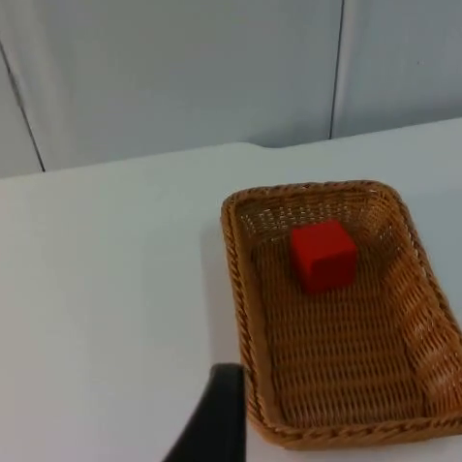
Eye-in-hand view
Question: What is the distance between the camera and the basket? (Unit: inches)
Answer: 21.6 in

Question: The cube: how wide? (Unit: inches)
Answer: 2.7 in

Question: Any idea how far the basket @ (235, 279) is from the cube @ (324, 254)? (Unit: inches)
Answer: 3.5 in

